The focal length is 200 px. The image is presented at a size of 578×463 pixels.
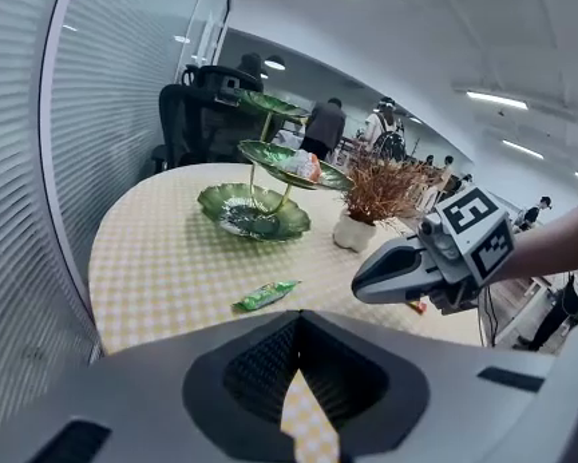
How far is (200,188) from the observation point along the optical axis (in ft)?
1.78

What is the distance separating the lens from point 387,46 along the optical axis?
2.61 m

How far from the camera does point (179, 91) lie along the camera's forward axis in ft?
2.02

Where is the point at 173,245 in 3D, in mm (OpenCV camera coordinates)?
(-205, 27, 334)

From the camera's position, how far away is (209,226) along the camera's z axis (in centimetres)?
41.1

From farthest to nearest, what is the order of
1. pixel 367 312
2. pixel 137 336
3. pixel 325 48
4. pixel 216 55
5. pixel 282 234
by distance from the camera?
pixel 325 48 → pixel 216 55 → pixel 282 234 → pixel 367 312 → pixel 137 336

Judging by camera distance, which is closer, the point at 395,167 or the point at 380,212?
the point at 395,167

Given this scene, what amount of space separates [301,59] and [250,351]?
181.04 inches

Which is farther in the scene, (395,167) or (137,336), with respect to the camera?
(395,167)

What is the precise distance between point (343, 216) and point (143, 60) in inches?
38.31

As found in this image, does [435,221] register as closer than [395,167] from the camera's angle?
Yes

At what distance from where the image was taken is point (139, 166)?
2.880 ft

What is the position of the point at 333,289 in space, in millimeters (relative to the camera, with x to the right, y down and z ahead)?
(82, 108, 363)

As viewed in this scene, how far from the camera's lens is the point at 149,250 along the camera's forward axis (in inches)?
12.00

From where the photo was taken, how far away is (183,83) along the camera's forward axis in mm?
1136

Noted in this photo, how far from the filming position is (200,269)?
0.31 m

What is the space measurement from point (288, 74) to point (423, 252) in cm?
452.2

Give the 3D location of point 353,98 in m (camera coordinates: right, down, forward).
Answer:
(1.415, -2.916, 3.761)

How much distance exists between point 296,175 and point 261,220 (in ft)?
0.74

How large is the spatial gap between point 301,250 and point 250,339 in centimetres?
36.2

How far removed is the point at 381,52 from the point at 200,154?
4105mm

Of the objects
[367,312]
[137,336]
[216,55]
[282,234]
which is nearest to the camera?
[137,336]

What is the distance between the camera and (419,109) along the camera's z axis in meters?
3.54
